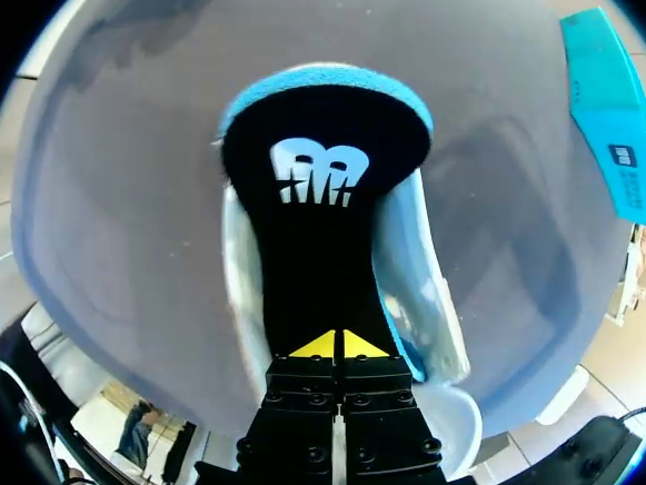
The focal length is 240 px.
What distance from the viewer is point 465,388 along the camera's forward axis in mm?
238

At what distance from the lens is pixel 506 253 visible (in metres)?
0.188

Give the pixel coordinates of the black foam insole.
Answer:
[319, 228]

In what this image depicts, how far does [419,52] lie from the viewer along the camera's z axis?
140 mm

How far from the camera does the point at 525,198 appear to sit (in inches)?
6.88

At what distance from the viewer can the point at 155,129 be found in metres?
0.146

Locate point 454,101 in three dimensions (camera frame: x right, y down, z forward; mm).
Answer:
(110, -123, 152)

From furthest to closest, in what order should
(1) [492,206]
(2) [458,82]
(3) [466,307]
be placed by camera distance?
(3) [466,307], (1) [492,206], (2) [458,82]

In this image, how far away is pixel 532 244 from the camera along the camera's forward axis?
188 millimetres

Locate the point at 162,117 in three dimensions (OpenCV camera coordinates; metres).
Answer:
(-0.139, -0.106, 0.144)

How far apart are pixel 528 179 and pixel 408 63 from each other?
17.1 centimetres

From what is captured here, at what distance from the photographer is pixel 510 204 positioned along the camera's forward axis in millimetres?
176

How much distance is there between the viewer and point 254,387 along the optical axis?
0.212 meters

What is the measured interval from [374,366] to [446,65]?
233 millimetres

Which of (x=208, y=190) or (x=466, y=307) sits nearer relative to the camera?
(x=208, y=190)

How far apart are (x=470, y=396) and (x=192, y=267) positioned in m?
0.403

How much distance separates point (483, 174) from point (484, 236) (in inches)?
2.31

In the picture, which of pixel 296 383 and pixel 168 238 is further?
pixel 168 238
